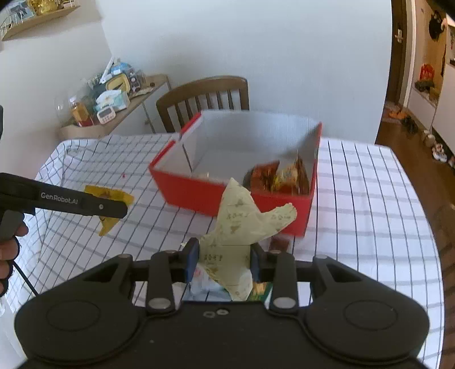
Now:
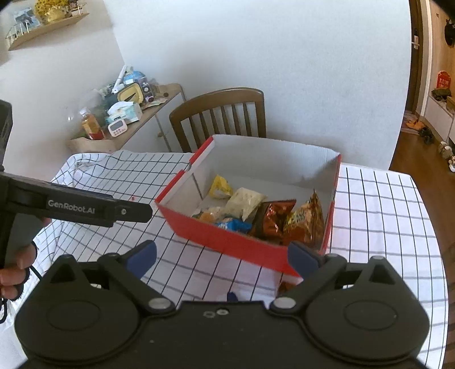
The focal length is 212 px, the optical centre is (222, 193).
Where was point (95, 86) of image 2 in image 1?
[83, 76]
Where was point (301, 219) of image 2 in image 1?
[288, 176]
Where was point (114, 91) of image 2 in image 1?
[102, 81]
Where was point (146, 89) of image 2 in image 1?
[132, 80]
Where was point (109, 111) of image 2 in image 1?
[97, 100]
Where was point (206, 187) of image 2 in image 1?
[196, 159]
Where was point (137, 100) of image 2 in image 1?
[124, 89]
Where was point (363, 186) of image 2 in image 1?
[345, 156]
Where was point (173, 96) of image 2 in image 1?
[159, 86]
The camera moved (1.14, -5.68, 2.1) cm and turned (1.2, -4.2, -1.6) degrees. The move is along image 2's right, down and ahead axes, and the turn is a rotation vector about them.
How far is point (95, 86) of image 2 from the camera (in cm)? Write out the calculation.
Match in image 1: (83, 76)
Lens distortion: too large to triangulate
Depth by eye ≈ 87.3 cm
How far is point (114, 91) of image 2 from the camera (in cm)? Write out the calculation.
Match in image 1: (102, 81)
Lens distortion: too large to triangulate
Depth by eye ≈ 90.0 cm
